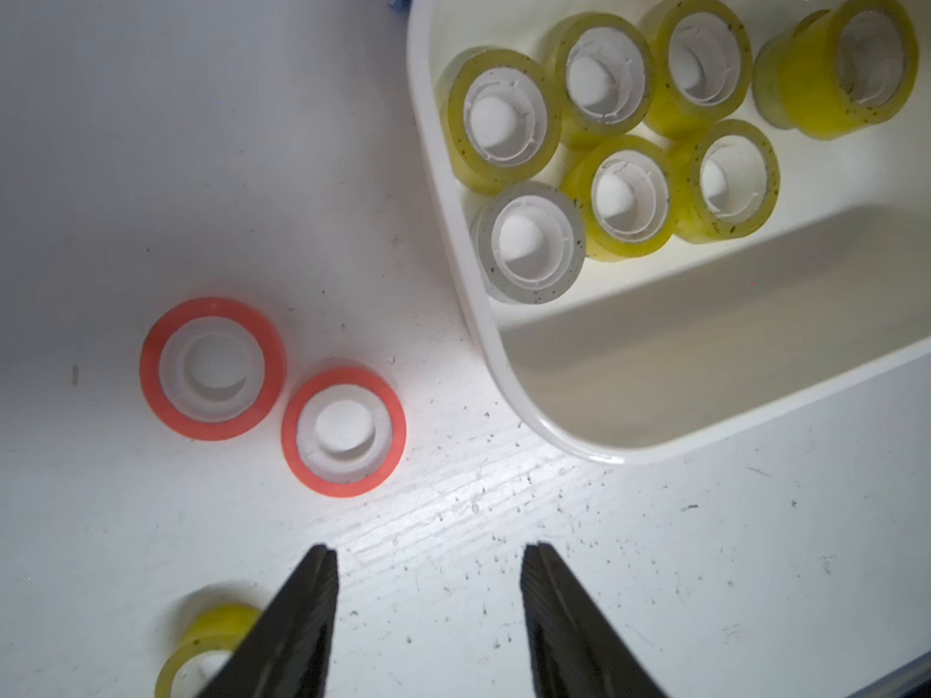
lateral delta fingertips to the tape at column 727, row 177
Give it in cm. right: 13.9
Along the approach axis only, how far from the fingertips to the yellow roll at column 699, row 40 (cm)? Number only. 15.1
Is the yellow roll at column 699, row 40 right of the gripper or left of it? right
